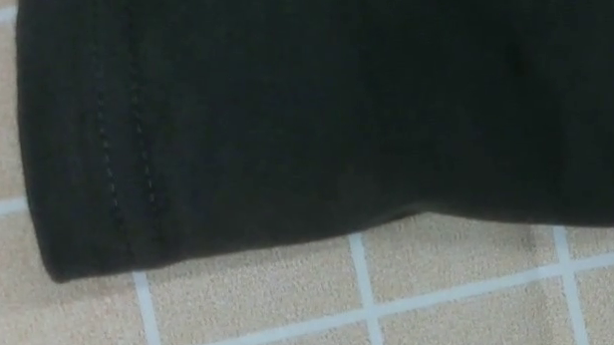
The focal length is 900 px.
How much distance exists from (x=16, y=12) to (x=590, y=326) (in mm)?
142

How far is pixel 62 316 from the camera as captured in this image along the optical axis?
196mm

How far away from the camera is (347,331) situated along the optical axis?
19.9 cm

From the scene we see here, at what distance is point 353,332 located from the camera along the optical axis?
7.84 inches

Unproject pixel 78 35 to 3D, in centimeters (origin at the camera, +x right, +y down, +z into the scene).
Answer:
(-4.6, -2.7, 19.3)

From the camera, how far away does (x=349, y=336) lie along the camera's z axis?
199mm

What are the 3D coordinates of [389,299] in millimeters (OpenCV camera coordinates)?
(18, 29, 200)

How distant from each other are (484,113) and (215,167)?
59 millimetres

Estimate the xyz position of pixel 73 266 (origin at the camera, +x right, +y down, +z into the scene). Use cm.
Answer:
(-4.7, 1.9, 18.9)

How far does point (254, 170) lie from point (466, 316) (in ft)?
0.191

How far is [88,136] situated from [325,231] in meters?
0.052

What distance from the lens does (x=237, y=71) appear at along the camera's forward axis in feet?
0.635

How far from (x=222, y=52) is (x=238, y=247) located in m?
0.041

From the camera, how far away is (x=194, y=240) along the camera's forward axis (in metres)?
0.192

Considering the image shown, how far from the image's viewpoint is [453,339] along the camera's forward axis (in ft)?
0.657

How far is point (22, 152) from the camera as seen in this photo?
0.622 ft

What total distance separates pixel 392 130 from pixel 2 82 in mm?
81

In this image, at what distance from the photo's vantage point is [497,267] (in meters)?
0.202
